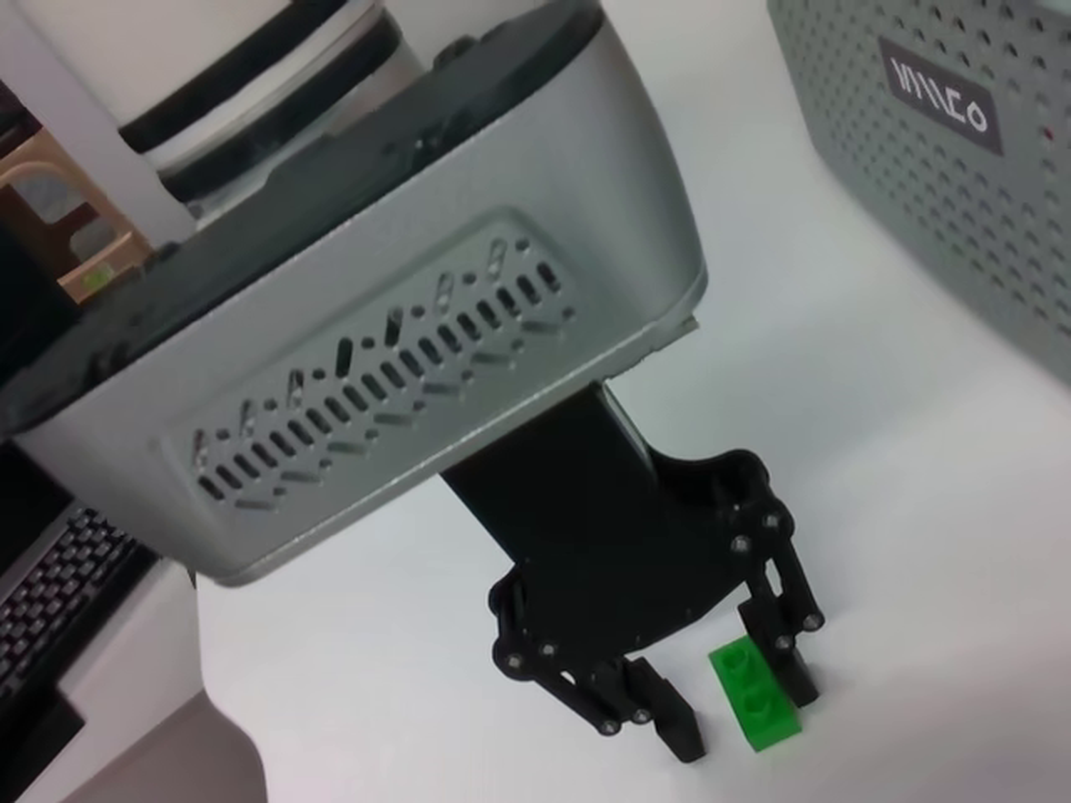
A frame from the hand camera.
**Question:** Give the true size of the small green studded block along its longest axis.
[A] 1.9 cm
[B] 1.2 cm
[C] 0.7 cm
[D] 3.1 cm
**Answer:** D

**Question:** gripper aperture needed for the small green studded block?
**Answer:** 1.5 cm.

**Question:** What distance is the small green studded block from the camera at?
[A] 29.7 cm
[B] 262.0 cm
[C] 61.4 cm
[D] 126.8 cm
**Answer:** A

